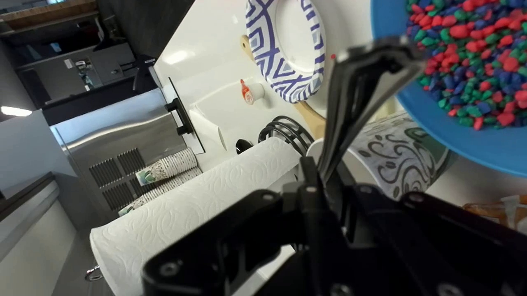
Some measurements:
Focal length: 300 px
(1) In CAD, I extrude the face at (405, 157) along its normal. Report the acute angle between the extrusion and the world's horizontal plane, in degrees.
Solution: About 4°.
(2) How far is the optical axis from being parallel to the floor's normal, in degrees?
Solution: About 67°.
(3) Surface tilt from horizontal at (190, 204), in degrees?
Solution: About 85°.
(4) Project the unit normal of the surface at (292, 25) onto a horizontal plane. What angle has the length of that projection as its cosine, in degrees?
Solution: About 88°.
